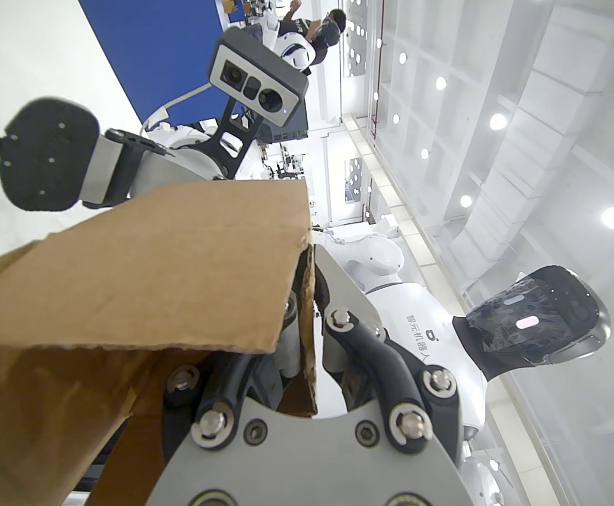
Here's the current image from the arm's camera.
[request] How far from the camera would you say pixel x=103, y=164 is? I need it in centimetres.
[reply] Roughly 14.9 cm from the viewpoint.
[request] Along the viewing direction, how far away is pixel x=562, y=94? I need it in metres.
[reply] Roughly 2.626 m from the viewpoint.
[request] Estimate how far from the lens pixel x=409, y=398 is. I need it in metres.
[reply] Looks like 0.063 m.
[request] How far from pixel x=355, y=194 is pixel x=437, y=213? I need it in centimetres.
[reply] They're about 216.6 cm apart.
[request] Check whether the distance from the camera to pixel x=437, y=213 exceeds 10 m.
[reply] no
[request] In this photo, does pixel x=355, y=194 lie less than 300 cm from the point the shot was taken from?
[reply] no
